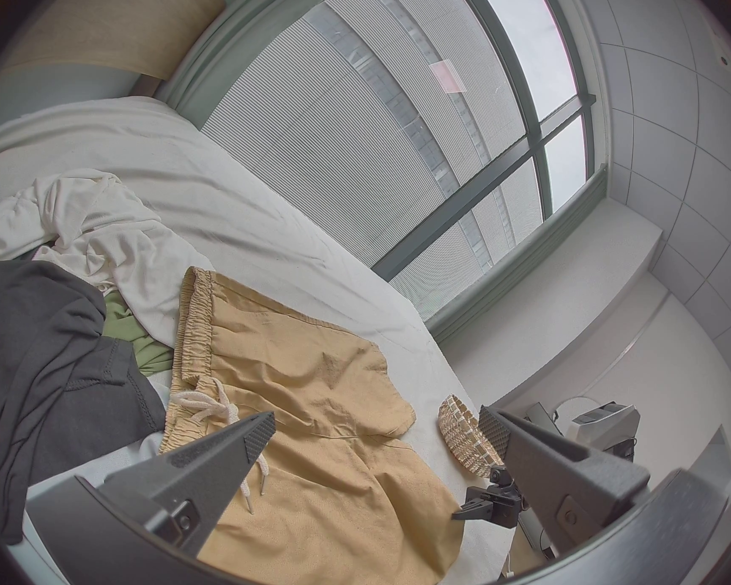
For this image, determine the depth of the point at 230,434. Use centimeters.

6.2 cm

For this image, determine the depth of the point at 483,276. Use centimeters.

175.9 cm

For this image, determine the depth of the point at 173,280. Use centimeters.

20.8 cm

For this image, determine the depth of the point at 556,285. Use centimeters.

163.1 cm

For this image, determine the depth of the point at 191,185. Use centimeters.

39.4 cm

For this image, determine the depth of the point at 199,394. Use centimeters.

14.7 cm

